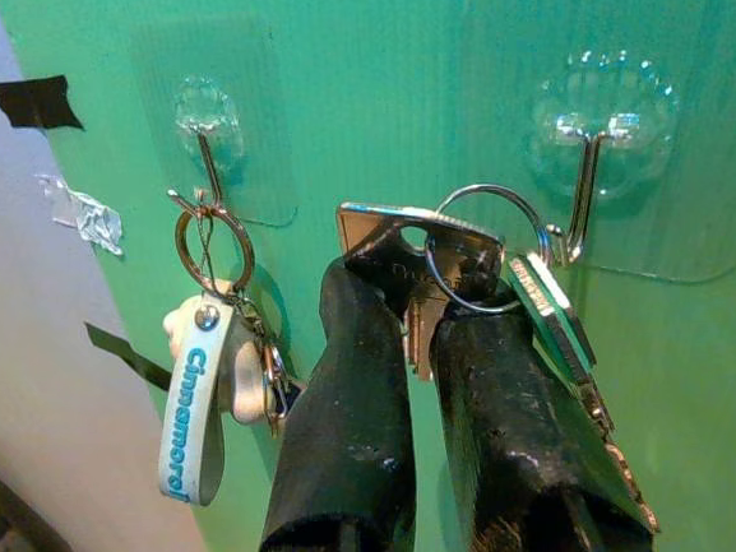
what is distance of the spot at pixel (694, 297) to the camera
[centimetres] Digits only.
10.6
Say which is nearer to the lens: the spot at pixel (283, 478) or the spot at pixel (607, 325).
spot at pixel (283, 478)
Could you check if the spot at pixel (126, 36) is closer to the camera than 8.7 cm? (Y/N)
N
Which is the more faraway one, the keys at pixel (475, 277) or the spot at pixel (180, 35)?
spot at pixel (180, 35)
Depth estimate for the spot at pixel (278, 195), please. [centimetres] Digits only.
15.0
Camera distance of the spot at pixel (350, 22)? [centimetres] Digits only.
11.3
